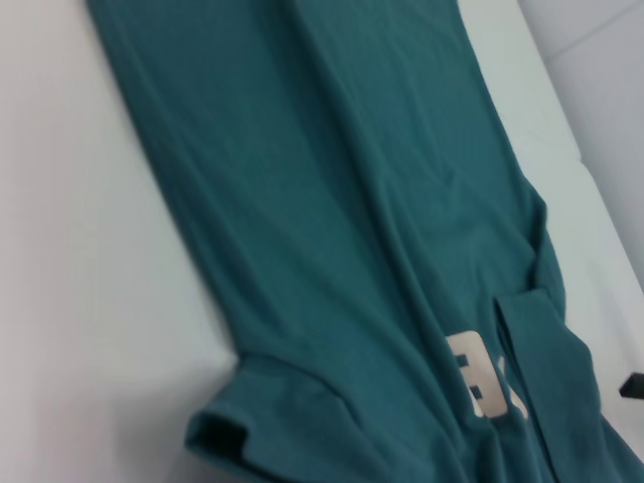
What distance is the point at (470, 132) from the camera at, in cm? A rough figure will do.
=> Around 60 centimetres.
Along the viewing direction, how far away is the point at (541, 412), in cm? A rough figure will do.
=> Maybe 45 centimetres.
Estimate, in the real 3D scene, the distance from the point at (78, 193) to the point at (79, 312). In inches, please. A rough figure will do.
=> Close to 2 inches.
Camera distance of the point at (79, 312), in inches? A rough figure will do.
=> 9 inches from the camera.
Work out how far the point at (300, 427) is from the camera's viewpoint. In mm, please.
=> The point at (300, 427) sits about 269 millimetres away.
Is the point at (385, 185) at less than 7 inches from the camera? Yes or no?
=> No
